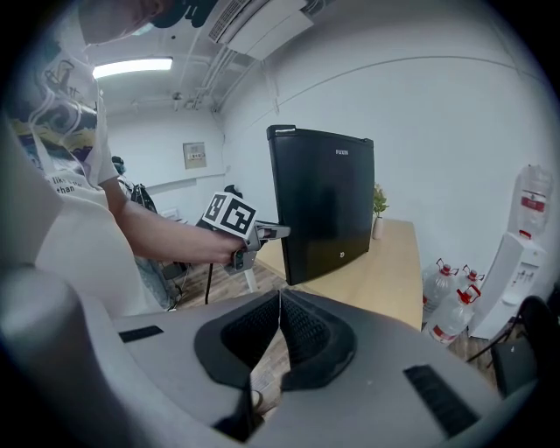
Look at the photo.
<question>How far away does the spot at <367, 262> sit from the point where this was shot?
(a) 11.0 inches
(b) 19.8 inches
(c) 6.1 inches
(d) 35.8 inches</question>
<answer>b</answer>
<question>What's the depth of the spot at <353, 294> in this frame?
(a) 10.1 inches
(b) 20.7 inches
(c) 7.0 inches
(d) 14.4 inches</question>
<answer>d</answer>
<question>Work out which of the spot at <344, 238> and the spot at <203, 134> is closer to the camera.
(a) the spot at <203, 134>
(b) the spot at <344, 238></question>
<answer>b</answer>
<question>At what distance from the camera does the spot at <347, 311> appear?
(a) 1.0 inches
(b) 4.2 inches
(c) 2.7 inches
(d) 1.7 inches</question>
<answer>c</answer>
